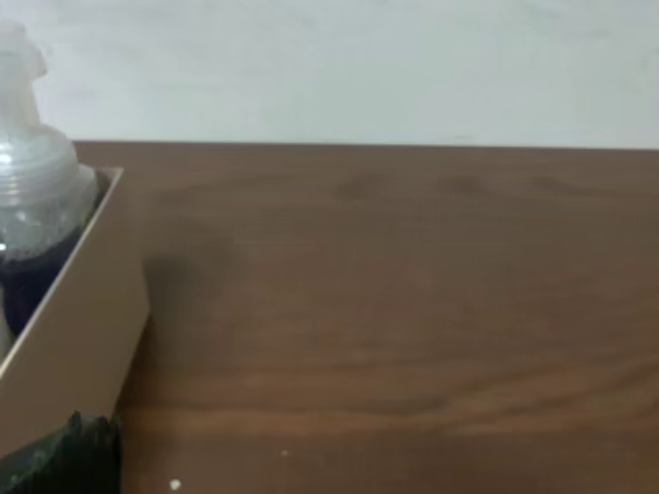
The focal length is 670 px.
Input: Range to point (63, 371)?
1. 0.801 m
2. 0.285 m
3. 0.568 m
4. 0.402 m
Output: 2
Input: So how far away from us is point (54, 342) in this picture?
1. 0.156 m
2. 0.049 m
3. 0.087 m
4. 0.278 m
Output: 4
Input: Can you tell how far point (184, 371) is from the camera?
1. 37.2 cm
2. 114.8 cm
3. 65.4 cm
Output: 1
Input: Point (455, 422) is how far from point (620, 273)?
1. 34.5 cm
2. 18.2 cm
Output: 2
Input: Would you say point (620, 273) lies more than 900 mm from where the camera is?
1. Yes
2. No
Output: 2
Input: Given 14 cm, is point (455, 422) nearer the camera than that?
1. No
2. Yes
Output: 1
